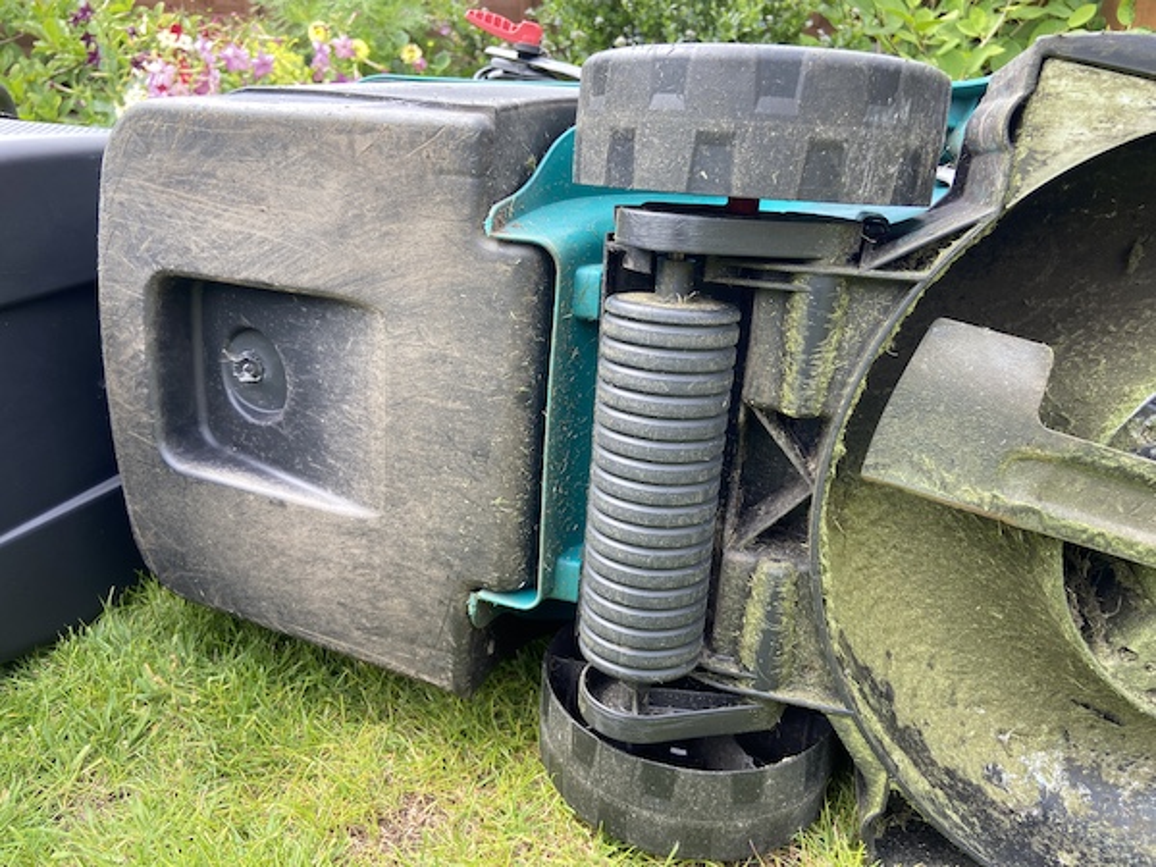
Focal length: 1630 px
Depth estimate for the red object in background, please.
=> Approx. 1200 millimeters
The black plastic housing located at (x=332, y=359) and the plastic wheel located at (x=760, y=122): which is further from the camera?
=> The black plastic housing
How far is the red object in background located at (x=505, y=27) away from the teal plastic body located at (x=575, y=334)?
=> Approx. 434 millimeters
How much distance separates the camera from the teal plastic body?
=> Approx. 847 millimeters
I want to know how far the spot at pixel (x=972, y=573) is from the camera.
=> Approx. 843 millimeters
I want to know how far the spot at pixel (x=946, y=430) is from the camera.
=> Approx. 751 millimeters
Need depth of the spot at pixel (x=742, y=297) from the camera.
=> Approx. 809 millimeters
